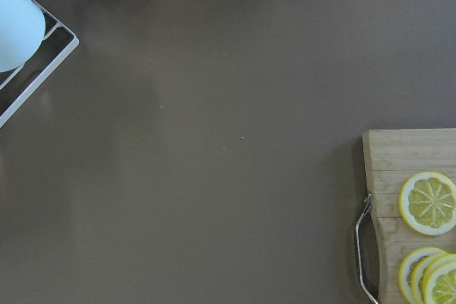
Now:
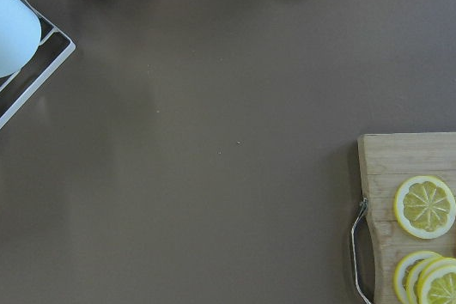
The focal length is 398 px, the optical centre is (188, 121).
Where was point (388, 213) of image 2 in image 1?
[393, 209]
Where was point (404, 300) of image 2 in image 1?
[409, 296]
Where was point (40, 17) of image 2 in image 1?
[44, 12]
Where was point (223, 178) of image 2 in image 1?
[227, 173]
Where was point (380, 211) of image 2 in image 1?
[384, 207]
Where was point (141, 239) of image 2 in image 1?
[144, 234]
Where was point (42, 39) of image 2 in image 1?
[46, 34]
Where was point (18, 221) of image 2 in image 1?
[21, 216]
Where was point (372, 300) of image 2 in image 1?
[376, 296]
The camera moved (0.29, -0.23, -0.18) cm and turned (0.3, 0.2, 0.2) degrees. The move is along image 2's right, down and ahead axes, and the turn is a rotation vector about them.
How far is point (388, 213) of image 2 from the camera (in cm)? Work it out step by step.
Match in image 1: (393, 209)
Lens distortion: small
Corrected for the turn = (393, 209) rotated by (-0.3, -0.2, -0.2) degrees = (392, 210)
Disparity in x = 392 - 388 = 4 px, too small to triangulate
Depth by eye: about 37.8 cm
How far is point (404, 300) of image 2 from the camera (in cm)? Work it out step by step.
Match in image 1: (409, 296)
Lens distortion: small
Corrected for the turn = (409, 296) rotated by (-0.3, -0.2, -0.2) degrees = (408, 297)
Disparity in x = 408 - 404 = 4 px, too small to triangulate
Depth by eye: about 35.7 cm
